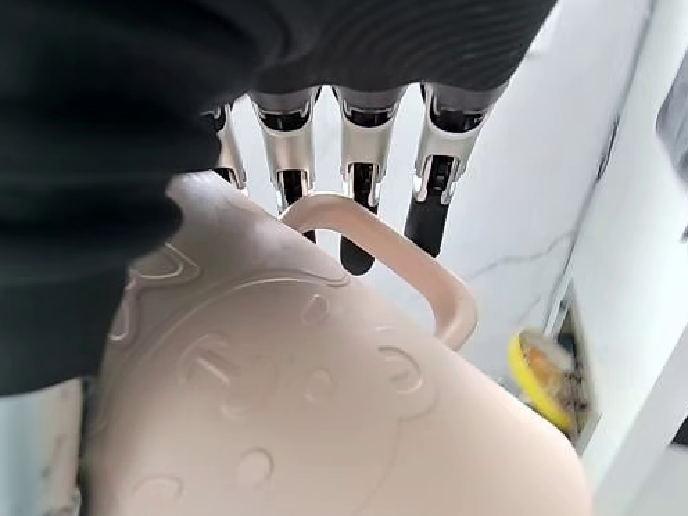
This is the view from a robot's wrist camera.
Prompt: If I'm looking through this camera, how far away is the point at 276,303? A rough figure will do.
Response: Roughly 86 mm.

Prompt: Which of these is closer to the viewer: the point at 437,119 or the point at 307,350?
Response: the point at 307,350

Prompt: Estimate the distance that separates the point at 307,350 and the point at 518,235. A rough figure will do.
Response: Straight line: 998 mm.

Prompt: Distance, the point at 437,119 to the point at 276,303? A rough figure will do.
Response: I get 79 mm.

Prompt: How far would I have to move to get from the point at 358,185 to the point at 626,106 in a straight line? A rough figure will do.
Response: Around 864 mm.

